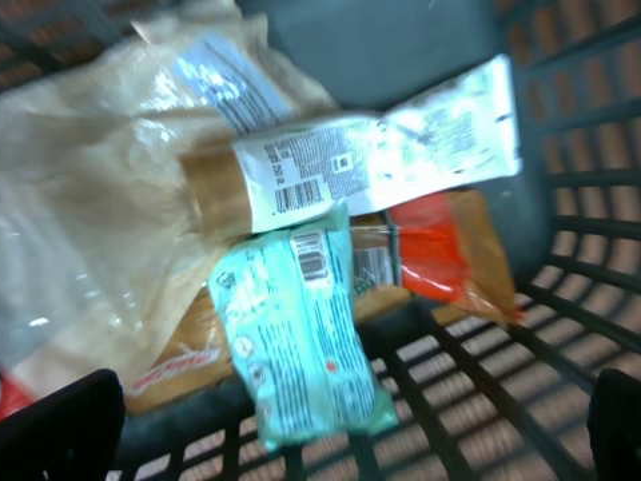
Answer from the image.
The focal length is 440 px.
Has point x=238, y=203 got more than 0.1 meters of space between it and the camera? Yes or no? yes
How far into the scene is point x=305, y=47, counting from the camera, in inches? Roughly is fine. 11 inches
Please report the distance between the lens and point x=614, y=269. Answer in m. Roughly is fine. 0.23 meters
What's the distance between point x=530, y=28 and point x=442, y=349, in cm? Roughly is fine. 20 centimeters
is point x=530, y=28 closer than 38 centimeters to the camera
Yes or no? yes
